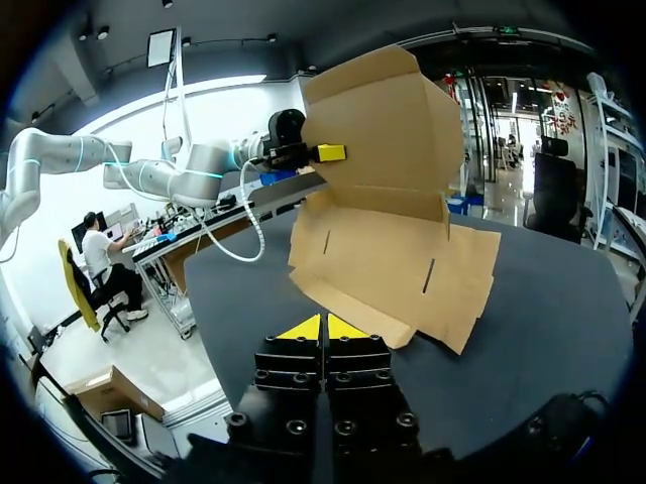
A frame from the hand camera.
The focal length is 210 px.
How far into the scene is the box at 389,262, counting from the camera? Looks like 286 millimeters.
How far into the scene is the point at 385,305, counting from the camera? Looks like 287 millimeters.
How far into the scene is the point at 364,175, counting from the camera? Looks like 287 millimeters.
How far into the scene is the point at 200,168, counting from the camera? Looks like 391 millimeters.
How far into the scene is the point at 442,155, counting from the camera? Looks like 192 millimeters.
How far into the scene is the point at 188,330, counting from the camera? Looks like 1278 millimeters.
